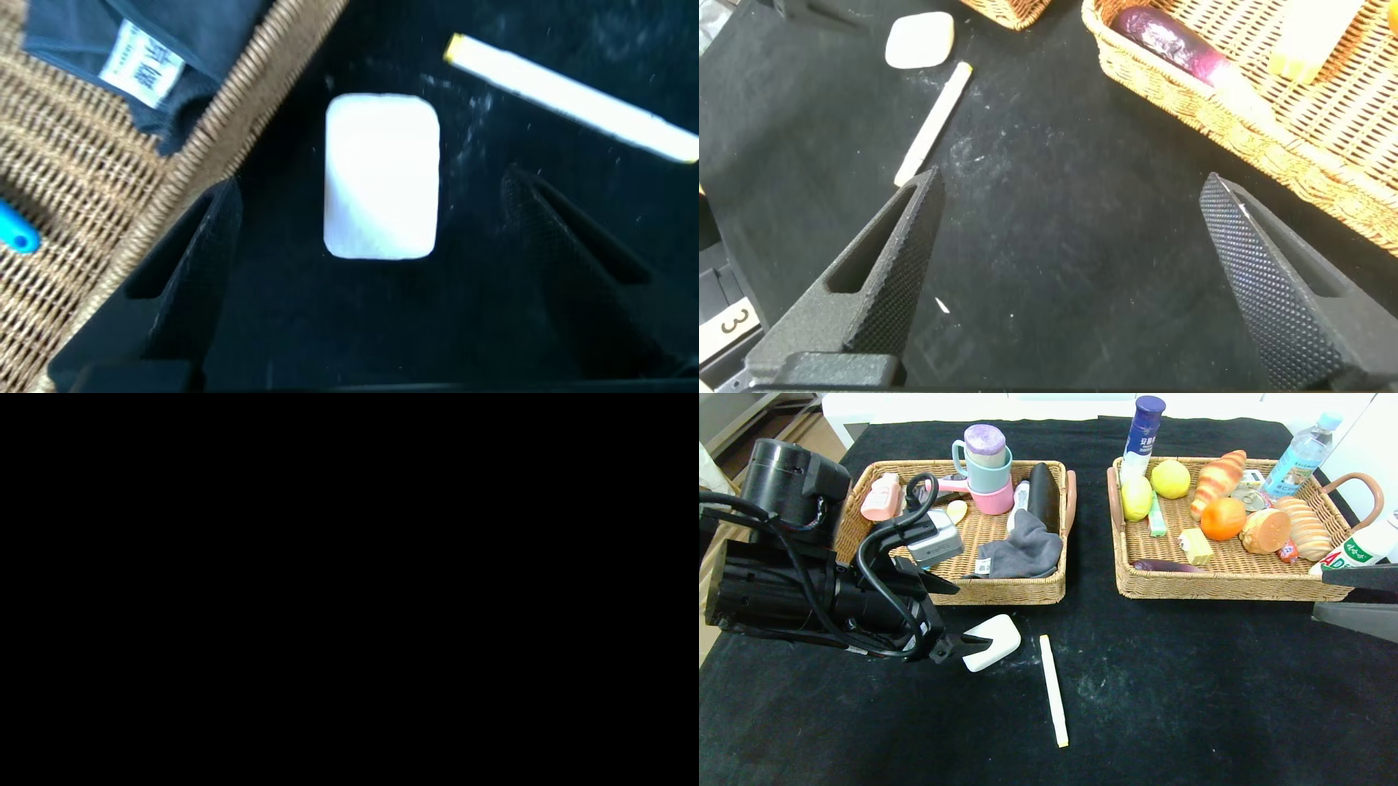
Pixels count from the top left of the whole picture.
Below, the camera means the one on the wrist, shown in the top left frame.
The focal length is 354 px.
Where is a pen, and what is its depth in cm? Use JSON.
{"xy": [568, 93], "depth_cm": 19.3}
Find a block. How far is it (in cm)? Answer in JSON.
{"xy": [382, 175], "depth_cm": 18.1}
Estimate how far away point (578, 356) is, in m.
0.083
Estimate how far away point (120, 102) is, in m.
0.189
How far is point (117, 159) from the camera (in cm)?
19.2
